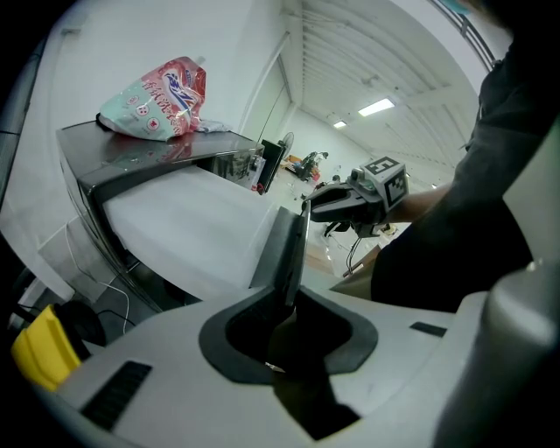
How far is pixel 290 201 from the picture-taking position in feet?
10.88

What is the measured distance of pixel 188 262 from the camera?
111 mm

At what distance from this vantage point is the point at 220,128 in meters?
0.40

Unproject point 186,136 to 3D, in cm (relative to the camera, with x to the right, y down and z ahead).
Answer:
(-23.7, -21.5, 25.0)

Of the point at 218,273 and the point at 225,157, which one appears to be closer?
the point at 218,273

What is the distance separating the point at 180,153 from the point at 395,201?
1.213 ft

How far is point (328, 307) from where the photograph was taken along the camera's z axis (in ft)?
0.23

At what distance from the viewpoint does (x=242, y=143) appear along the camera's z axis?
1.319 feet

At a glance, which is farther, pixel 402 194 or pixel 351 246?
pixel 351 246

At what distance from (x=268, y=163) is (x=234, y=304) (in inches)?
97.34

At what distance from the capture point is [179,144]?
19.3cm

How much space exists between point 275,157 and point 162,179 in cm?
232.9

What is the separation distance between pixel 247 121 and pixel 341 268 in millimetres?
2844

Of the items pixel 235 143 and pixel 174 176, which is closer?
pixel 174 176

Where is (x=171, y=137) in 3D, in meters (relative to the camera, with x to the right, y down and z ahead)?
(-0.237, -0.181, 0.202)

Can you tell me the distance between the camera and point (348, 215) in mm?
215

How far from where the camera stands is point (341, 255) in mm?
2379

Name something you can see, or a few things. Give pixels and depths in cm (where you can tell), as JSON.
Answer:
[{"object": "drawer", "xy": [189, 232], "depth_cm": 12.5}, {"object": "yellow bin", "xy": [39, 355]}]
